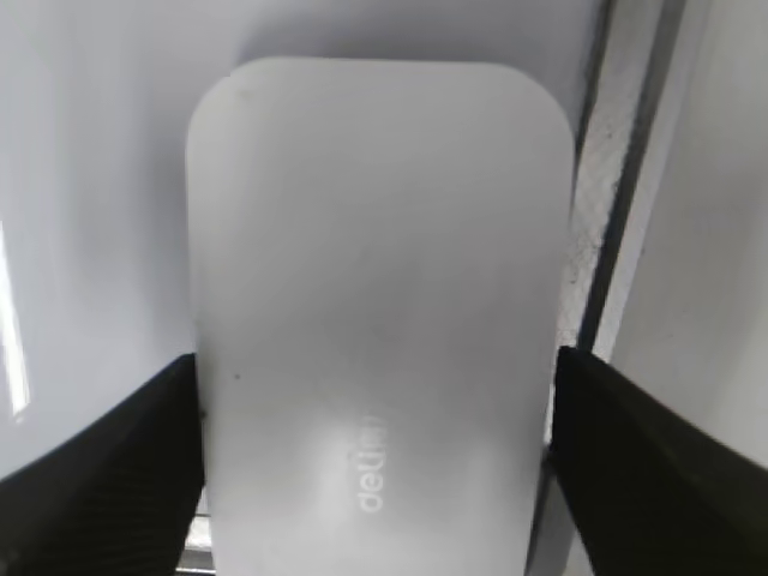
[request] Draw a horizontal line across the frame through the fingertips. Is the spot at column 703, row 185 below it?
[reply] No.
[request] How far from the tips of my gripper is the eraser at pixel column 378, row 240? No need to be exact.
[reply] That's about 4 cm.
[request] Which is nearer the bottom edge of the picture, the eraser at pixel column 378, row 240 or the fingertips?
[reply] The fingertips are nearer the bottom of the picture than the eraser at pixel column 378, row 240.
